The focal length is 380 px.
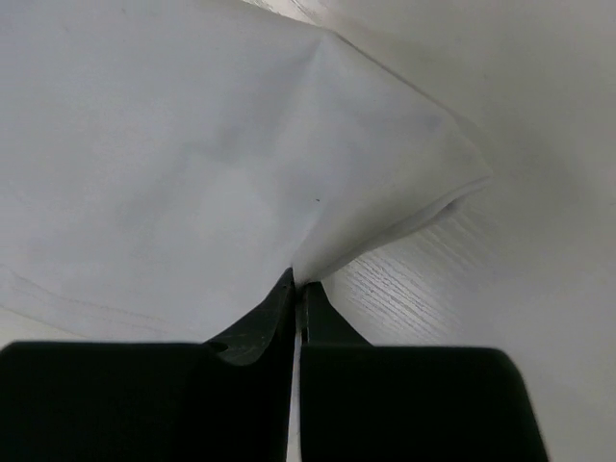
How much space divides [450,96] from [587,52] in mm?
47

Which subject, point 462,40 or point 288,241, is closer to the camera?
point 462,40

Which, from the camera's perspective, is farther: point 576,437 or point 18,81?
point 576,437

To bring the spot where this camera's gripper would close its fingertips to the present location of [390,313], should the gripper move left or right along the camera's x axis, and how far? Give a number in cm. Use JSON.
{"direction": "right", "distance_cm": 4.3}

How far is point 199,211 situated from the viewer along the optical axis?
17.1cm

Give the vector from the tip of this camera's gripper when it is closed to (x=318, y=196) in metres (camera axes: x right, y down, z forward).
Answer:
(0.006, -0.032, 0.009)

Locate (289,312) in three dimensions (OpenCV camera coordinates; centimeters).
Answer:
(-0.7, 2.2, 10.1)

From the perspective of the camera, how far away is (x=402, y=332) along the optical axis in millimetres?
197

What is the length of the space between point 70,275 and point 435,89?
0.195 m

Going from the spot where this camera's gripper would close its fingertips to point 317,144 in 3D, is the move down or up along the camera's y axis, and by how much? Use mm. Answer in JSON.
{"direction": "up", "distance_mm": 52}

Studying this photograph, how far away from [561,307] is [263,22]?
183 millimetres

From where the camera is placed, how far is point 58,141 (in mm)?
160

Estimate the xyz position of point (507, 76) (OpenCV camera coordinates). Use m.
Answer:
(0.069, -0.055, 0.135)

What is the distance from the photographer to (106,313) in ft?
0.678

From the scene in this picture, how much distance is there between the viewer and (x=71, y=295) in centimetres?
20.1

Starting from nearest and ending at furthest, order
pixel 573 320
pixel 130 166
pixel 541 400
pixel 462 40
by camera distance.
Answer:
pixel 462 40, pixel 130 166, pixel 573 320, pixel 541 400

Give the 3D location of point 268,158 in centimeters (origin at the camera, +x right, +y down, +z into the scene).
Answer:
(-2.0, -2.9, 15.5)

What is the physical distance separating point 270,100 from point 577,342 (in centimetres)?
19.0

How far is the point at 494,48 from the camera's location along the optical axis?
0.430 feet

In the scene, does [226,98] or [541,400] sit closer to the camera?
[226,98]

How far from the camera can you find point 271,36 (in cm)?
13.4

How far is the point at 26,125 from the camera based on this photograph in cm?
15.8

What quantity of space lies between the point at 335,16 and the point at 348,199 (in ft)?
0.220

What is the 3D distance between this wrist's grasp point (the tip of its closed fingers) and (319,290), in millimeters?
33

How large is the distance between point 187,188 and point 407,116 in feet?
0.318

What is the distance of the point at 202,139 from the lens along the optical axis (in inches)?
6.08

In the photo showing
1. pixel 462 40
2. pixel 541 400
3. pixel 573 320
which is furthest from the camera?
pixel 541 400
